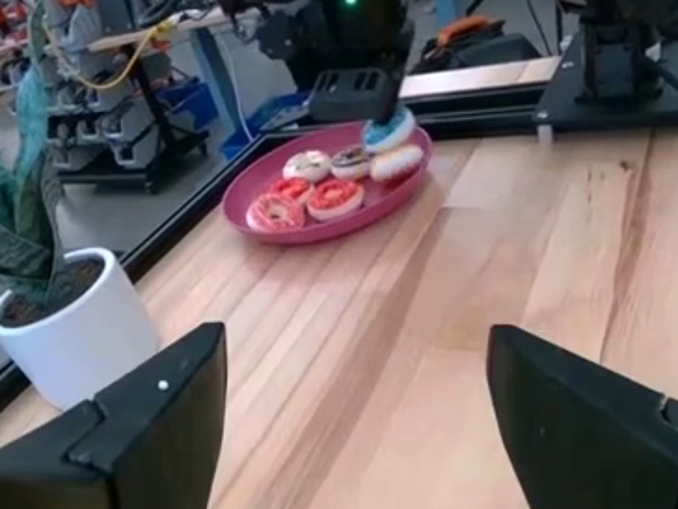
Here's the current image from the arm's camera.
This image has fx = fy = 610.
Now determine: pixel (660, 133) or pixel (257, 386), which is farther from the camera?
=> pixel (660, 133)
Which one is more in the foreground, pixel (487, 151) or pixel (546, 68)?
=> pixel (487, 151)
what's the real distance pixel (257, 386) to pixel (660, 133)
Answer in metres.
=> 0.370
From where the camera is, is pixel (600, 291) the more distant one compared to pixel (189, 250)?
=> No
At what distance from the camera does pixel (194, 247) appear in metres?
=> 0.566
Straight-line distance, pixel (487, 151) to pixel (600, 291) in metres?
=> 0.219
